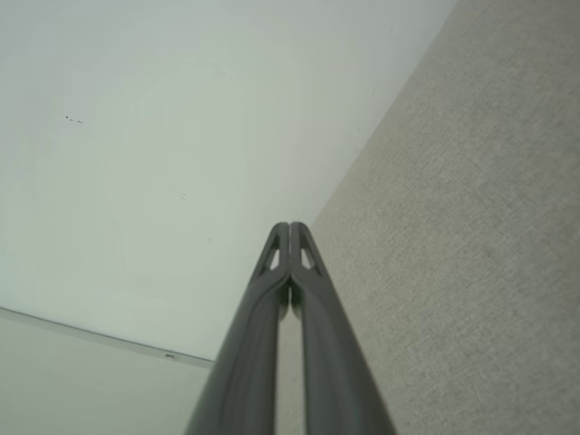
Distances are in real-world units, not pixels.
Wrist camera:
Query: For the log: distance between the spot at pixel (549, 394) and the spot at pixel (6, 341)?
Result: about 125.4 cm
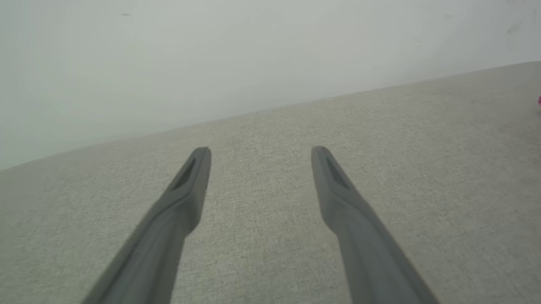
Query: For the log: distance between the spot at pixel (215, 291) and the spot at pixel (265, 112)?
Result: about 26.8 cm
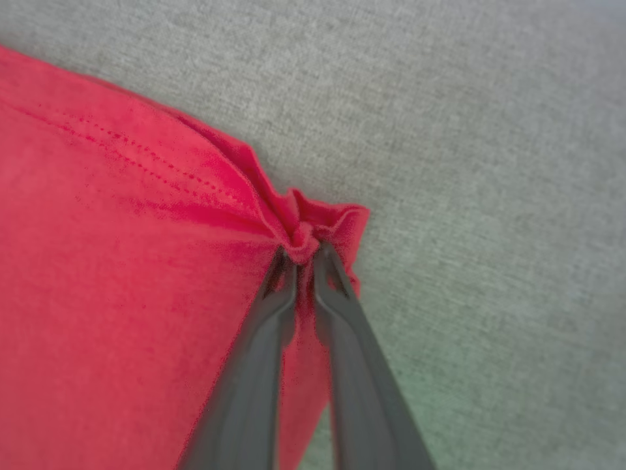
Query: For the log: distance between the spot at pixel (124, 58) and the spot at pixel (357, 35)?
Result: about 7.2 cm
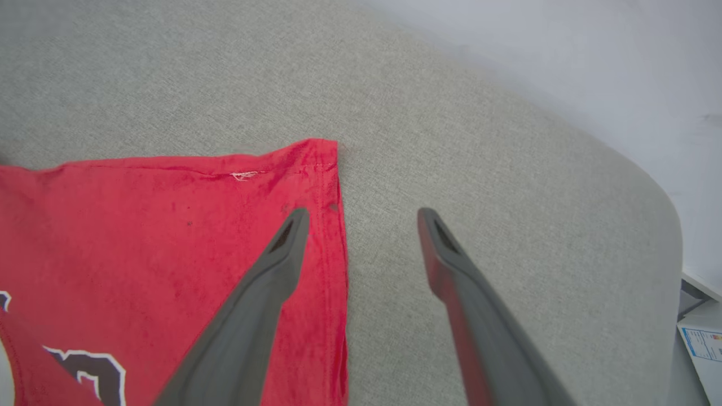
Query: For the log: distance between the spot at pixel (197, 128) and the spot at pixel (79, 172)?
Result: about 9.5 cm
